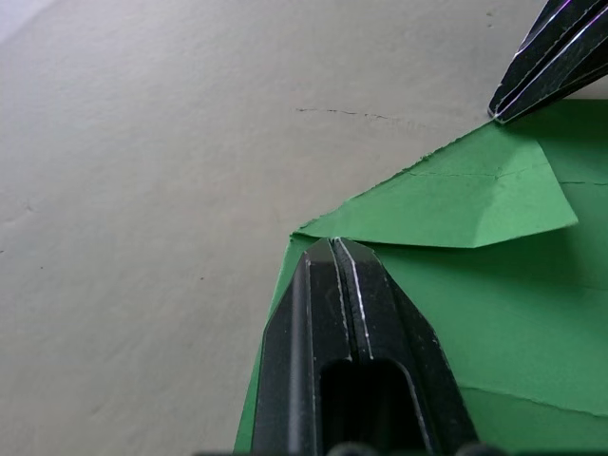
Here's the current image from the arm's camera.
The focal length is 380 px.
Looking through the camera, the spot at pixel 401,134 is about one hundred thirty-three millimetres away.
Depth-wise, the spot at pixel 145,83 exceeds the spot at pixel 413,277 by sixty-one millimetres.
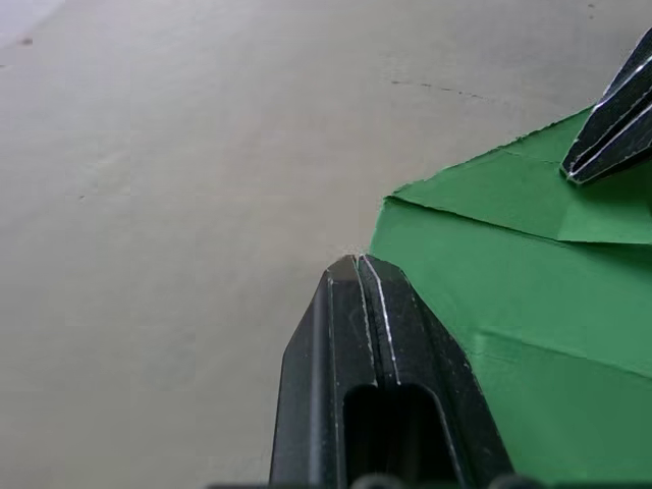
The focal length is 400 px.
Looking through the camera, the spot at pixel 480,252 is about one hundred seven millimetres away.
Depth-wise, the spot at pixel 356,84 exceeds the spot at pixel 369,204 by twenty-nine millimetres.
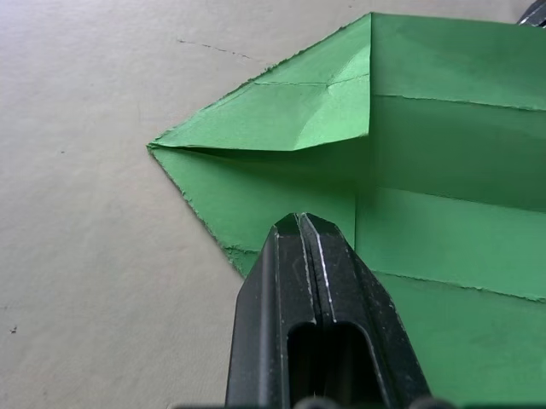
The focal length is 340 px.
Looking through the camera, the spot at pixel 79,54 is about one hundred thirty-nine millimetres away.
